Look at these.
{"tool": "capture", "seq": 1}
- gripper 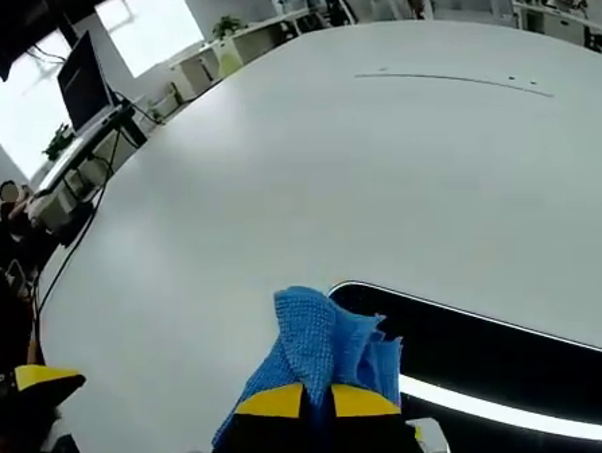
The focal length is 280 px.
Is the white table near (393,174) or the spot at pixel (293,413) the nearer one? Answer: the spot at pixel (293,413)
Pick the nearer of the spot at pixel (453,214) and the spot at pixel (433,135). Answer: the spot at pixel (453,214)
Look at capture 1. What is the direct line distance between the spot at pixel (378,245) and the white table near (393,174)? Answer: 7.5 cm
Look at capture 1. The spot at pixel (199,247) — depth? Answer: 24.1 cm
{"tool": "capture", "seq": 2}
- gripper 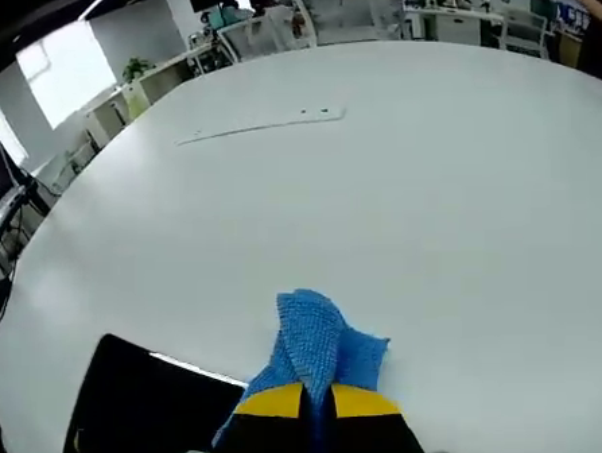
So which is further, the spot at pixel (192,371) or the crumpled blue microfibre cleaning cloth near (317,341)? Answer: the spot at pixel (192,371)
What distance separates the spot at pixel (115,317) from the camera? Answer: 22.6 cm
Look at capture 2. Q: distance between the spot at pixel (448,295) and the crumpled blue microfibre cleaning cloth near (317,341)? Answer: 11.5 cm
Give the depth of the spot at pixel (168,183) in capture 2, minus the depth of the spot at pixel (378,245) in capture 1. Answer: 19.6 cm
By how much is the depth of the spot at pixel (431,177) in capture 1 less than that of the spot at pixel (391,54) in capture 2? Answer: 39.6 cm
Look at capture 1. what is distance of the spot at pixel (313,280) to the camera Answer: 17.8 cm
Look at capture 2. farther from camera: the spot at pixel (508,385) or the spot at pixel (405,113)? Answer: the spot at pixel (405,113)
